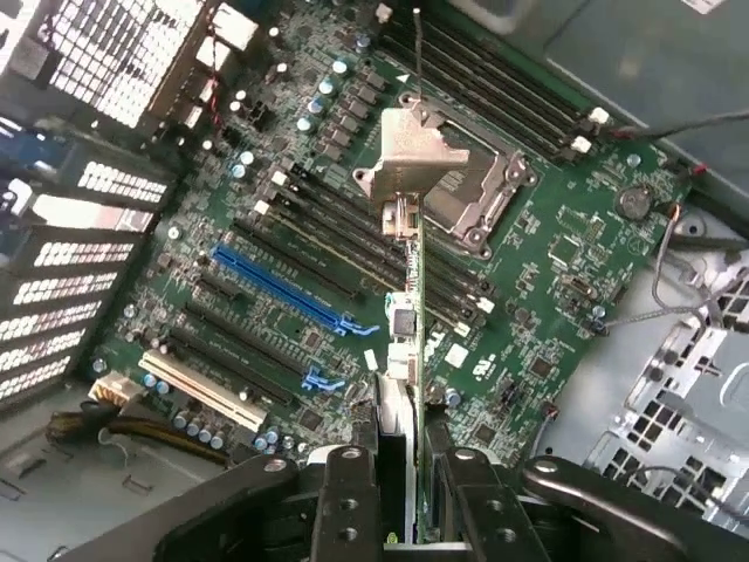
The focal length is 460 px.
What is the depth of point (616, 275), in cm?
30.5
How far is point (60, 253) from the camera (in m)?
0.21
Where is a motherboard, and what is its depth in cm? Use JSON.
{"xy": [253, 324], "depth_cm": 29.9}
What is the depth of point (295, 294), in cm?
28.9
